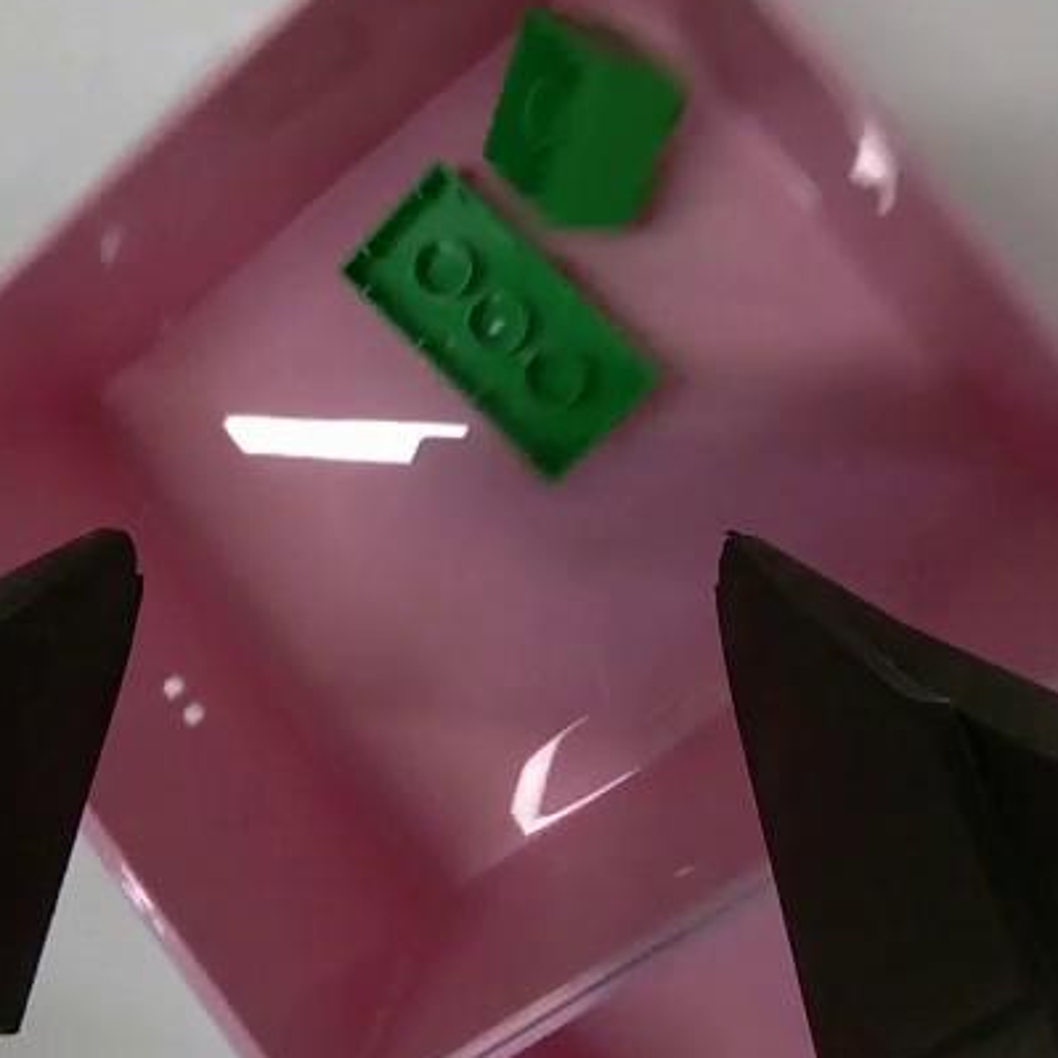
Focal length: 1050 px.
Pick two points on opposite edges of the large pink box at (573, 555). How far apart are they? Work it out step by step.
Real size ≈ 17.2 cm
Opposite edges: (144, 914), (964, 229)
Size in the image = √((964 − 144)² + (914 − 229)²) = 1068 px
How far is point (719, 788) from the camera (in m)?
0.188
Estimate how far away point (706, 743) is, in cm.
21.4
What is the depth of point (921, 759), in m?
0.082
